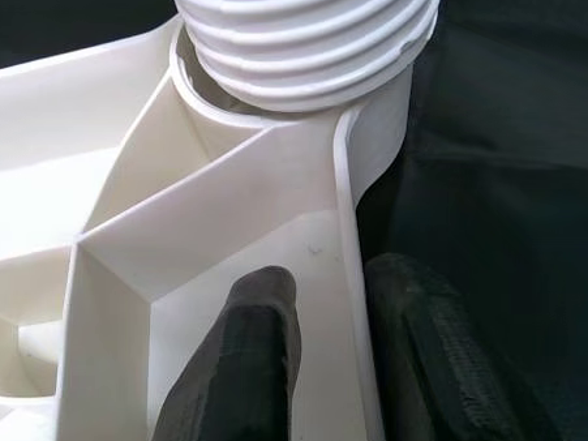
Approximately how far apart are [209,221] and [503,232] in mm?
66

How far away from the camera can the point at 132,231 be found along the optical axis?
0.391 ft

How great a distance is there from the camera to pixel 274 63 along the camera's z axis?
0.085 metres

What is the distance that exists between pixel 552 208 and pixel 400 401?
0.243ft

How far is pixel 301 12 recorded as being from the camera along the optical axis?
0.250 ft

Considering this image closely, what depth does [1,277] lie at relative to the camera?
0.127m

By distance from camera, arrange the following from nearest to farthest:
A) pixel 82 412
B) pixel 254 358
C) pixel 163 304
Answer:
pixel 254 358 < pixel 82 412 < pixel 163 304

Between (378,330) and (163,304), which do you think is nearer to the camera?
(378,330)

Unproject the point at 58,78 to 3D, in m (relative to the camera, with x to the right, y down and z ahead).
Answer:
(-0.067, -0.040, 0.152)

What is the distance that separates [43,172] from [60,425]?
0.102 meters

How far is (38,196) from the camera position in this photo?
0.546 ft

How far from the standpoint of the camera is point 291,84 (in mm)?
88

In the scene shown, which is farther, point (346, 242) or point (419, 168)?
point (419, 168)

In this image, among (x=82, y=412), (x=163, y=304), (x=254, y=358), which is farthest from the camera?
(x=163, y=304)

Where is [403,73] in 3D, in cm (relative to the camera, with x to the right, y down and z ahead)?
(2.1, -2.8, 10.4)

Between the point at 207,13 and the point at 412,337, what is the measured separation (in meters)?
0.055

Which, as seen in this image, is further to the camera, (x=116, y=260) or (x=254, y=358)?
(x=116, y=260)

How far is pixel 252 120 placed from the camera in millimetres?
109

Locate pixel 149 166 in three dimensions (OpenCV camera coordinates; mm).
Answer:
(-37, -14, 136)

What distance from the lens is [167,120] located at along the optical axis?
136mm

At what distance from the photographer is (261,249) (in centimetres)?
13.4

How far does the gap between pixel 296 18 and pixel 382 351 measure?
0.048 meters

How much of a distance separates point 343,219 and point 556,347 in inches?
1.99
